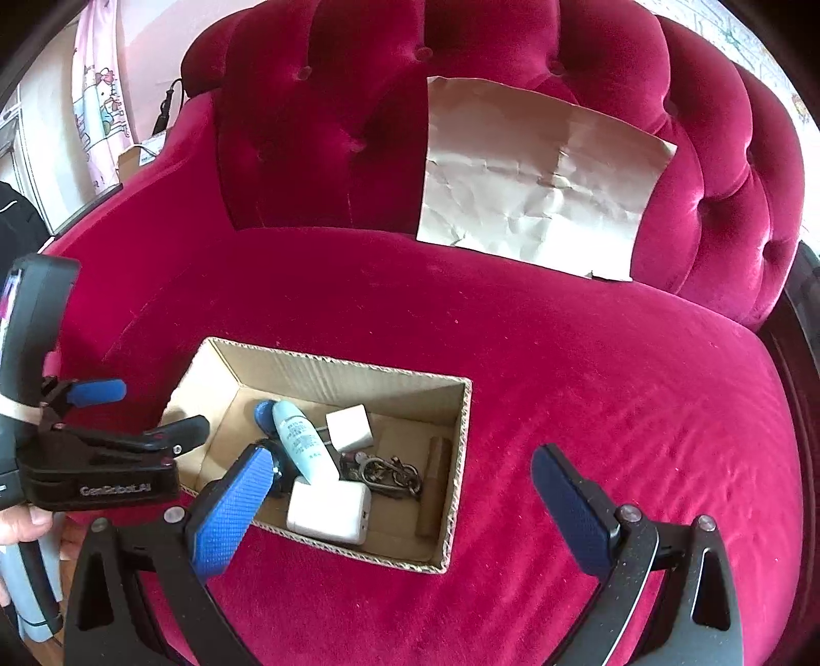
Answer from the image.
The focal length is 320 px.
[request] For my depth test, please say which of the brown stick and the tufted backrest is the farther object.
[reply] The tufted backrest.
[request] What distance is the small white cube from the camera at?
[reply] 9 in.
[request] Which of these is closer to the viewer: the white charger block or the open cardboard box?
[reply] The white charger block.
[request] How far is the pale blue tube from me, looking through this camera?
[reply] 8 in.
